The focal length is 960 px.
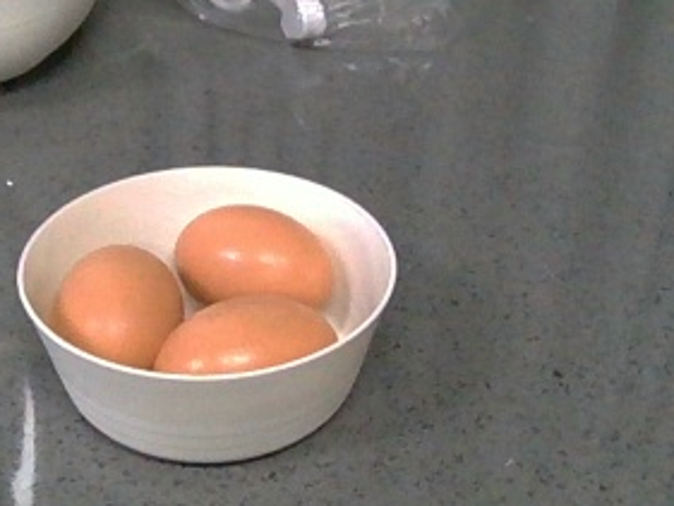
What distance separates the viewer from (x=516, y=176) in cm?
46.0

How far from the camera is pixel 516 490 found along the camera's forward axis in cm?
29.1

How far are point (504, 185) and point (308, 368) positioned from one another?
0.21 m

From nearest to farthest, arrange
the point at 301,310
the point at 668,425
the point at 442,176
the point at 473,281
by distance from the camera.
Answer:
the point at 301,310
the point at 668,425
the point at 473,281
the point at 442,176

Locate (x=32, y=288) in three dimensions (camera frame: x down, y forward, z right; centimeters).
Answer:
(1.1, 29.1, -9.5)

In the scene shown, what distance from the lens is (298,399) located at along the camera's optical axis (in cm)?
27.8

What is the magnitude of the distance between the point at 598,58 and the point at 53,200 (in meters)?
0.35

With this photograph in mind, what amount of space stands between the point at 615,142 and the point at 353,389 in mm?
240

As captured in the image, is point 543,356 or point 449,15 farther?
point 449,15

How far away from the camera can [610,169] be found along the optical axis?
0.47m

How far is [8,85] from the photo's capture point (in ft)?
1.72

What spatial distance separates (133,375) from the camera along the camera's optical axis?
255mm

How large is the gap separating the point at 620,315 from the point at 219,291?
0.500ft

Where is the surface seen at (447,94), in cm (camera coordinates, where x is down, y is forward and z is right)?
(-8.9, 53.8, 6.1)

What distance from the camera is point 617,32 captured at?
0.64 meters

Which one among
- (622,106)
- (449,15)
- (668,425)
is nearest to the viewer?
(668,425)

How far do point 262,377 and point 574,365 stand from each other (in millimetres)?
131

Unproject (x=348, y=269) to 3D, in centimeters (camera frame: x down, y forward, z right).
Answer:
(0.6, 32.8, 0.4)

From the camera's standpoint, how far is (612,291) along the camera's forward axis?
382 millimetres

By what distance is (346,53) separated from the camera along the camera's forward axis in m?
0.58

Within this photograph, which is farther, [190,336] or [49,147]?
[49,147]

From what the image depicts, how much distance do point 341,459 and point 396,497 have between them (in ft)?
0.07

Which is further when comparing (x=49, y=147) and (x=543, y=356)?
(x=49, y=147)
